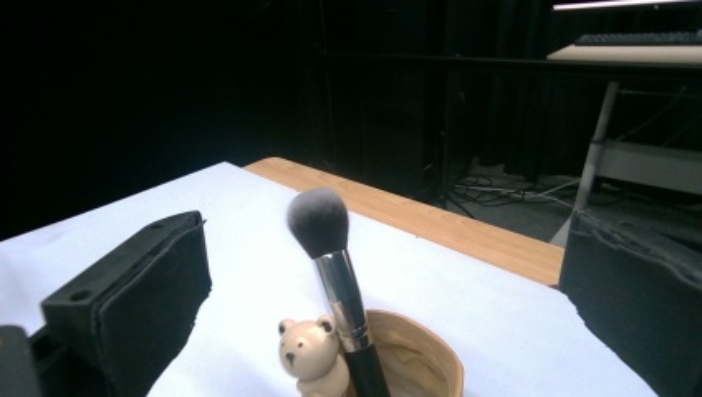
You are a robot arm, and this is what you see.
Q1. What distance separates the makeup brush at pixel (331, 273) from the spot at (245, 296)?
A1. approx. 18.1 cm

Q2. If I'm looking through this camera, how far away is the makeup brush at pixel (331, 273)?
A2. approx. 18.0 cm

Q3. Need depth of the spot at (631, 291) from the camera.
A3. approx. 6.9 cm

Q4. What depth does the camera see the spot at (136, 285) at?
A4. approx. 6.3 cm

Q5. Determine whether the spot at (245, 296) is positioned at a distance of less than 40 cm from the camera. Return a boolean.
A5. true

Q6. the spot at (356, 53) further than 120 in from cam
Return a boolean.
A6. false

